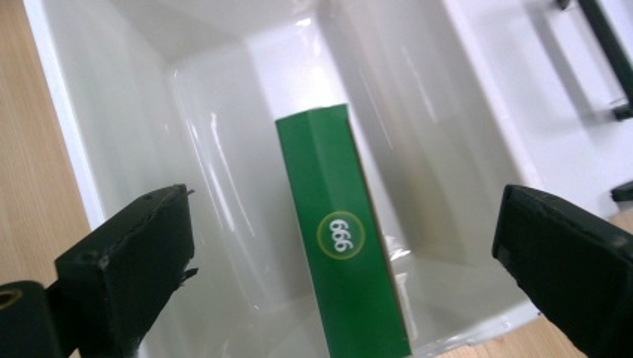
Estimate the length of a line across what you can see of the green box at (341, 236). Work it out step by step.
Real size ≈ 2.7 cm
Endpoints: (304, 246), (378, 228)
Apparent size = √((378 − 304)² + (246 − 228)²) = 76 px
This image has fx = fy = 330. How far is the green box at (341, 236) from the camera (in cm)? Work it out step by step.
Distance = focal length × real size / apparent size = 330 × 2.7 / 76 = 11.7 cm
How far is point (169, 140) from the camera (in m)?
0.243
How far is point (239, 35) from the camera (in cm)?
26.8
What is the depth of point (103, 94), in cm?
16.9
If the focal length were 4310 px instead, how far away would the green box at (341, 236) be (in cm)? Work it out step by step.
Distance = focal length × real size / apparent size = 4310 × 2.7 / 76 = 153.1 cm
